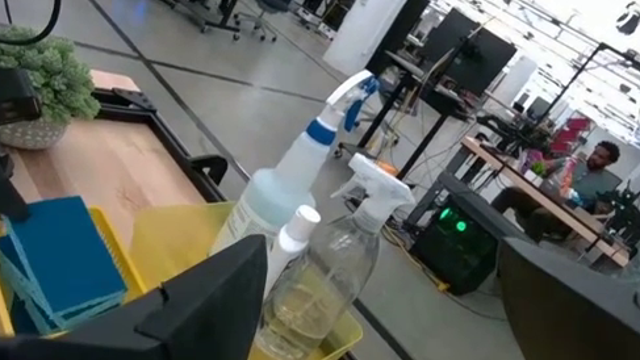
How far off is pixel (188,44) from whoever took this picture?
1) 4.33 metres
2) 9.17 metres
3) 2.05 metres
1
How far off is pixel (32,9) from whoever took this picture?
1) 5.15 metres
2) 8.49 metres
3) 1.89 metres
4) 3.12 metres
4
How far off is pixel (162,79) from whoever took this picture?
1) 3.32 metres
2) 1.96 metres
1
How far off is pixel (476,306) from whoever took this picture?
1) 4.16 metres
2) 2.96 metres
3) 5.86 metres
2
